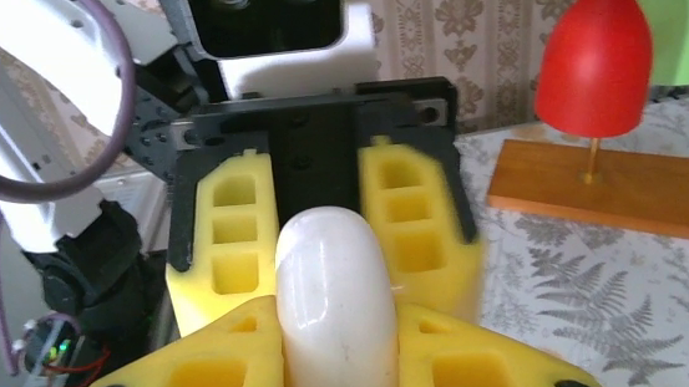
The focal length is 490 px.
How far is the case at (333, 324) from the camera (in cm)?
7.6
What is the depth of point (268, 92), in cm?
17.0
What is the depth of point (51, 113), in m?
0.716
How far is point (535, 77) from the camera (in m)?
0.749
